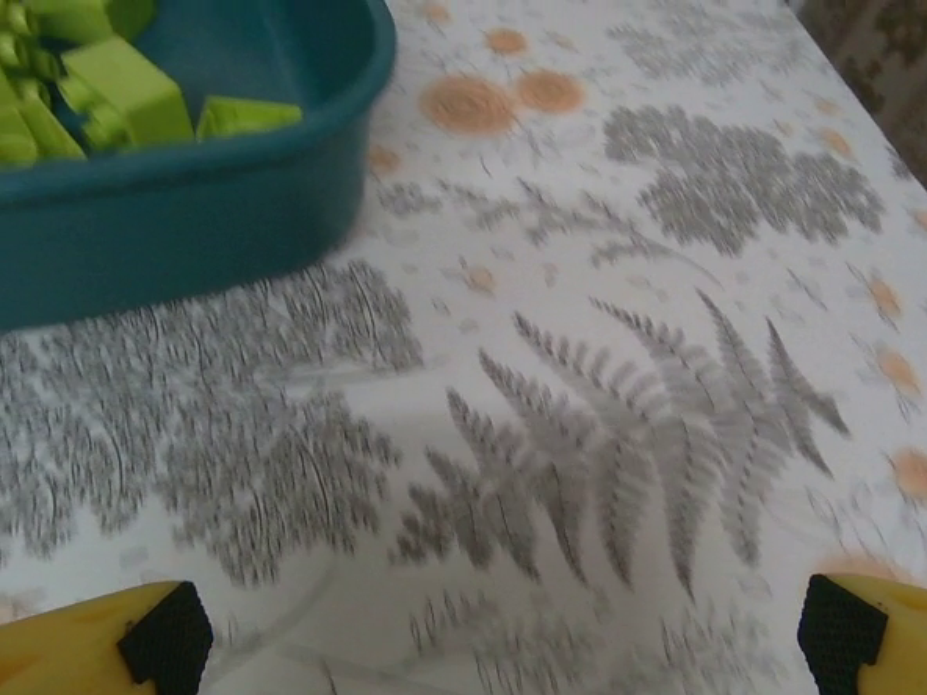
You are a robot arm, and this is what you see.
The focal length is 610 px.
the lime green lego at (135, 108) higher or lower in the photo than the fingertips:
higher
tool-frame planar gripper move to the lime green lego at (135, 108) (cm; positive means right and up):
[-10.9, 6.7]
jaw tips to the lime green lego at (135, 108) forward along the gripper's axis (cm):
12.8
